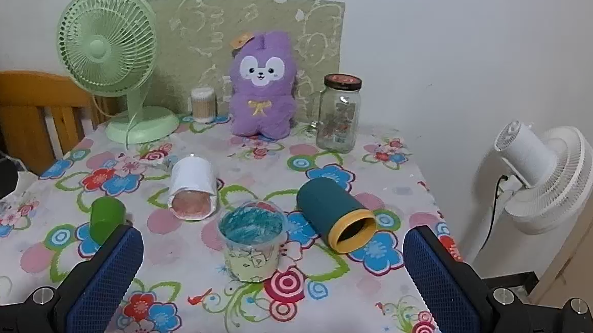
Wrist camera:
**In pixel coordinates, is x of the green fan minus x of the purple plush positive or negative?
[a] negative [b] positive**
[a] negative

**A pointer held at the green fan should indicate the purple plush. Which way in the image does it aim horizontally, right or left?
[a] left [b] right**
[b] right

